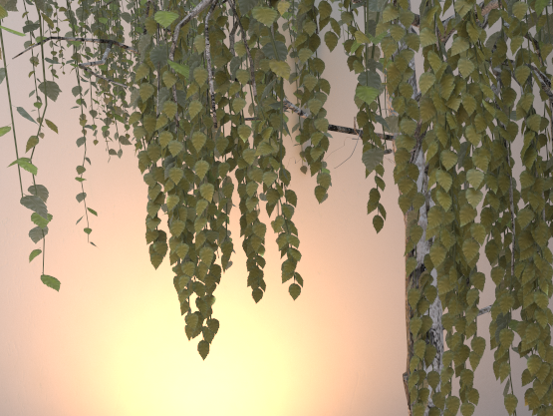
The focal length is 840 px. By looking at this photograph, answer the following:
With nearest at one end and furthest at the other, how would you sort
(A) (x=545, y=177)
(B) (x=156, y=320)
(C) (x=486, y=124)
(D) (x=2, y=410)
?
1. (C) (x=486, y=124)
2. (A) (x=545, y=177)
3. (B) (x=156, y=320)
4. (D) (x=2, y=410)

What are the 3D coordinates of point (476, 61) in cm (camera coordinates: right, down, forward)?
(19, -15, 84)

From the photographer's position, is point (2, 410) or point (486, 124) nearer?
point (486, 124)

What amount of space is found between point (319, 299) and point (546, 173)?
1.49 metres

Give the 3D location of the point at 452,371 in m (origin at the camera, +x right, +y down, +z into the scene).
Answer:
(0.22, 0.20, 1.01)

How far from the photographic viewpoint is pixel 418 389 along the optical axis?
1066mm

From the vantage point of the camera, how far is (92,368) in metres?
2.83

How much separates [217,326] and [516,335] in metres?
1.32

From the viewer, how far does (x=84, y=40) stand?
4.89ft

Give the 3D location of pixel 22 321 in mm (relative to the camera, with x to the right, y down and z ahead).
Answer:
(-801, 377, 2922)

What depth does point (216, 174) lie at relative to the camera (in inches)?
52.6

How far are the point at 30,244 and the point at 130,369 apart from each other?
0.51m

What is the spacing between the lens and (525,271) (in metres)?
0.88

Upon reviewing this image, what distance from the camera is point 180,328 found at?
2726mm

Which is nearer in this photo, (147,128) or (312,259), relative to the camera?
(147,128)

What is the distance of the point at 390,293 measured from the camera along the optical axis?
249 centimetres

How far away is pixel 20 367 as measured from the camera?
9.59 ft

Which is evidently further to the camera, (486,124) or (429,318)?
(429,318)

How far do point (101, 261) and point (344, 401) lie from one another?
35.4 inches

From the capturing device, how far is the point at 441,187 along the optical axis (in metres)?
0.82

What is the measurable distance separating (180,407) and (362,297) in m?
0.69

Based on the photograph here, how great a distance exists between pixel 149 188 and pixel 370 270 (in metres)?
1.42

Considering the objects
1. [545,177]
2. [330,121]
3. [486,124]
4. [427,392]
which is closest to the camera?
[486,124]
